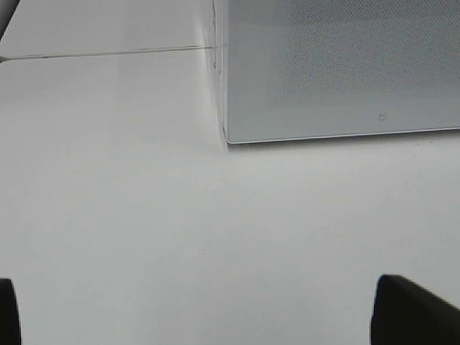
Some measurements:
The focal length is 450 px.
**My camera shows the white box-shaped microwave oven; should I move up or down in this frame to point straight at it?
(1) down
(2) up**
(2)

**Where is the white box-shaped microwave oven left-right relative to the gripper fingers, and how far?
(1) right: 115 millimeters
(2) left: 115 millimeters**
(1)

**What forward advance puts the fingertips level with the white box-shaped microwave oven?
(1) 341 millimeters
(2) 1337 millimeters
(3) 2647 millimeters
(4) 676 millimeters**
(1)

